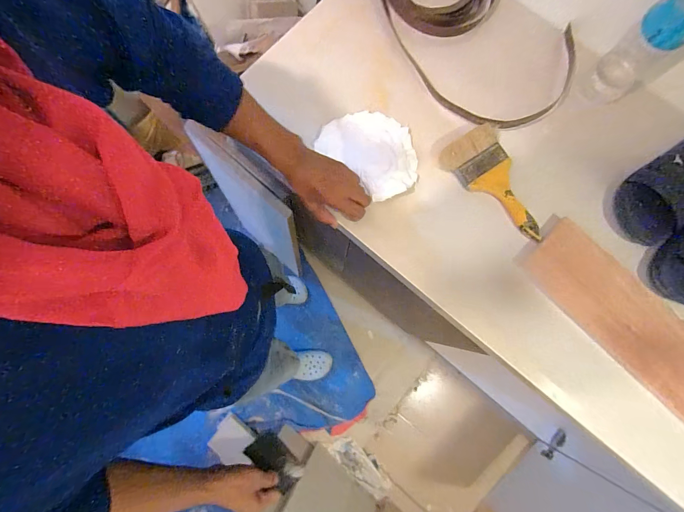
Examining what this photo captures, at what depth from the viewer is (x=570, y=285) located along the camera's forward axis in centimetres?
54.0

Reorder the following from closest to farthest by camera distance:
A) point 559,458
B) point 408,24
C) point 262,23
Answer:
point 408,24
point 262,23
point 559,458

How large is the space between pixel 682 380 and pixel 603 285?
0.185 metres

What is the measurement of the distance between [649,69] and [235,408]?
5.233ft

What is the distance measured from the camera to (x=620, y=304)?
0.536 m

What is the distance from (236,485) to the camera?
494 mm

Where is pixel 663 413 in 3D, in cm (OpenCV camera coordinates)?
(49.8, 24.5, 49.4)

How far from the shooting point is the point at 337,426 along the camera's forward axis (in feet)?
4.223

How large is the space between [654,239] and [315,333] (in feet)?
3.584

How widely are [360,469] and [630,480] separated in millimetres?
881

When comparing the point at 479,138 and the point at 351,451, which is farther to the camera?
the point at 351,451

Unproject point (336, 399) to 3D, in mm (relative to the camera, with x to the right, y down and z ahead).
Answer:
(-21, 590, 1312)

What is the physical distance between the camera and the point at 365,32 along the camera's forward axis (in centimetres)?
62.5

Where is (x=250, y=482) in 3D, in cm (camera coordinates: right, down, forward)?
(-14.7, 36.2, 50.9)

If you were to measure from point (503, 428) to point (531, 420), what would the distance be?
113 millimetres

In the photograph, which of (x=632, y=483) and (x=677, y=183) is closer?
(x=677, y=183)

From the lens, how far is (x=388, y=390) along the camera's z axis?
130.8cm

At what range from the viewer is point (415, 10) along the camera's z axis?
2.073 feet

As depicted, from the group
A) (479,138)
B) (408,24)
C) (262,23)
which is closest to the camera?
(479,138)

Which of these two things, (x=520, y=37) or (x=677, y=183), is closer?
(x=677, y=183)

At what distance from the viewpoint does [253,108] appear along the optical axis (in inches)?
17.37

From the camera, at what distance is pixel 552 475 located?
3.667ft

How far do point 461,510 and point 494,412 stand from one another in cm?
40.0
